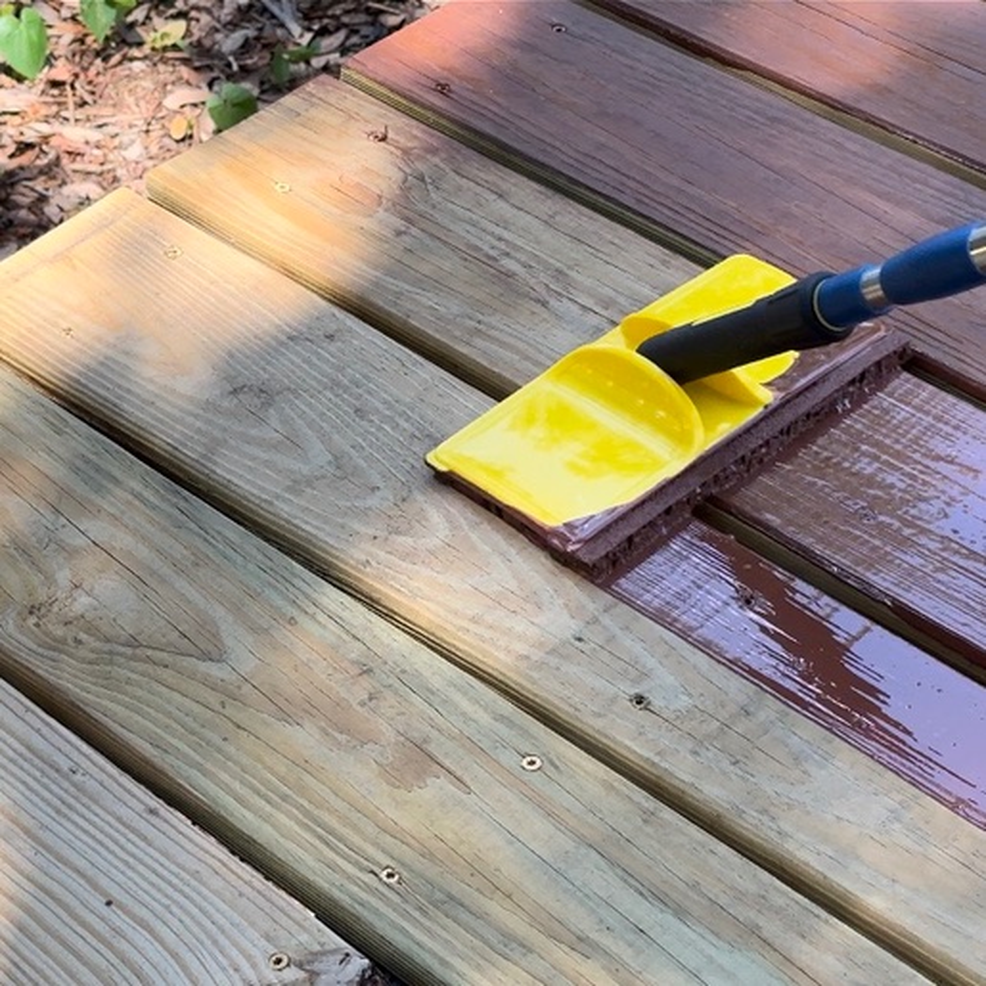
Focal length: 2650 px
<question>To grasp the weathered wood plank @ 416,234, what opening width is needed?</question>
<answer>0.11 meters</answer>
